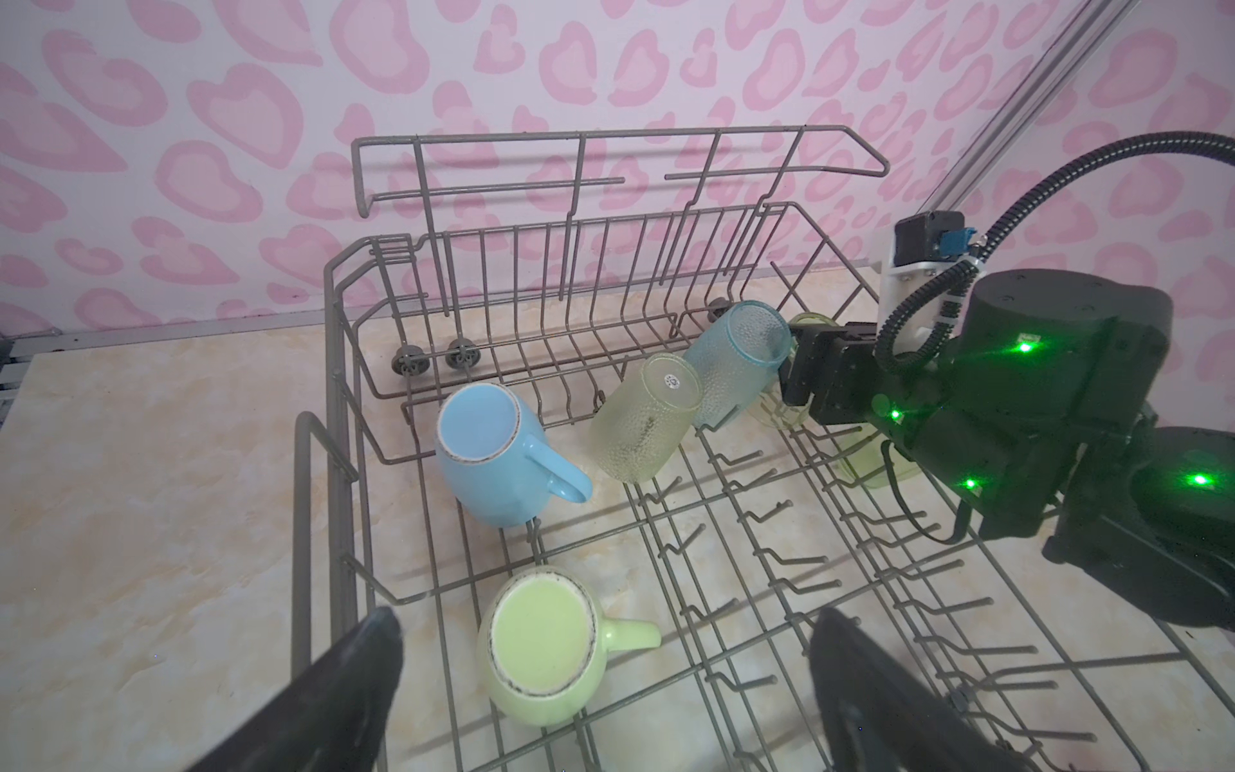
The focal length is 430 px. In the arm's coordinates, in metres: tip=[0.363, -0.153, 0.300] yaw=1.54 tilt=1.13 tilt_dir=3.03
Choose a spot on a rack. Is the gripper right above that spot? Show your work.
Rack: at (748, 540)
Where the gripper would land: (542, 695)
Gap right in the picture ≈ 0.203 m
Gap up in the picture ≈ 0.129 m
Picture right, in the arm's axes = (cos(yaw), sin(yaw)) = (cos(1.54), sin(1.54)) = (0.031, 1.000)
Picture up, in the arm's axes = (-sin(yaw), cos(yaw)) = (-1.000, 0.031)
Move = gap right × picture right + gap up × picture up = 0.203 × (0.031, 1.000) + 0.129 × (-1.000, 0.031) = (-0.123, 0.207) m
Goal = tip + move = (0.363, -0.153) + (-0.123, 0.207) = (0.240, 0.054) m
Length of the move = √((-0.123)² + 0.207²) = 0.241 m
Lined up (within 0.02 m)? 0.241 ≥ 0.02, so no
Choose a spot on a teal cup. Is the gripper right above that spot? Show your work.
Teal cup: at (503, 470)
Where the gripper would land: (542, 695)
Gap right in the picture ≈ -0.034 m
Gap up in the picture ≈ 0.115 m
Picture right, in the arm's axes = (cos(yaw), sin(yaw)) = (cos(1.54), sin(1.54)) = (0.031, 1.000)
Picture up, in the arm's axes = (-sin(yaw), cos(yaw)) = (-1.000, 0.031)
Move = gap right × picture right + gap up × picture up = -0.034 × (0.031, 1.000) + 0.115 × (-1.000, 0.031) = (-0.116, -0.030) m
Goal = tip + move = (0.363, -0.153) + (-0.116, -0.030) = (0.247, -0.183) m
Length of the move = √((-0.116)² + (-0.030)²) = 0.120 m
Lined up (within 0.02 m)? 0.120 ≥ 0.02, so no
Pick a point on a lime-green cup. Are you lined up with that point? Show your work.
Lime-green cup: at (547, 639)
Where the gripper would land: (542, 695)
Gap right in the picture ≈ 0.000 m
Gap up in the picture ≈ 0.023 m
Picture right, in the arm's axes = (cos(yaw), sin(yaw)) = (cos(1.54), sin(1.54)) = (0.031, 1.000)
Picture up, in the arm's axes = (-sin(yaw), cos(yaw)) = (-1.000, 0.031)
Move = gap right × picture right + gap up × picture up = 0.000 × (0.031, 1.000) + 0.023 × (-1.000, 0.031) = (-0.023, 0.001) m
Goal = tip + move = (0.363, -0.153) + (-0.023, 0.001) = (0.340, -0.152) m
Length of the move = √((-0.023)² + 0.001²) = 0.023 m
Lined up (within 0.02 m)? 0.023 ≥ 0.02, so no
